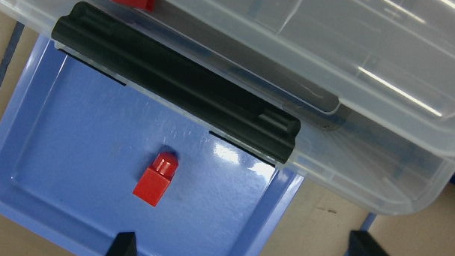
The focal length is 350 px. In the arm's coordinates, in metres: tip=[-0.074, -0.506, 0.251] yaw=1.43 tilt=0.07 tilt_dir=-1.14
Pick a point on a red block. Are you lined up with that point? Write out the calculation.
Red block: at (154, 182)
Spot straight below the gripper: (239, 129)
Offset right in the picture: about -0.097 m
Offset up in the picture: about -0.057 m
Picture right, in the arm's axes = (cos(yaw), sin(yaw)) = (cos(1.43), sin(1.43)) = (0.140, 0.990)
Picture up, in the arm's axes = (-sin(yaw), cos(yaw)) = (-0.990, 0.140)
Move = offset right * picture right + offset up * picture up = -0.097 * (0.140, 0.990) + (-0.057) * (-0.990, 0.140) = (0.043, -0.104) m
New position = tip + move = (-0.074, -0.506) + (0.043, -0.104) = (-0.031, -0.610) m
Length of the move = sqrt(0.043^2 + (-0.104)^2) = 0.113 m
Lined up (within 0.02 m)? 0.113 >= 0.02, so no
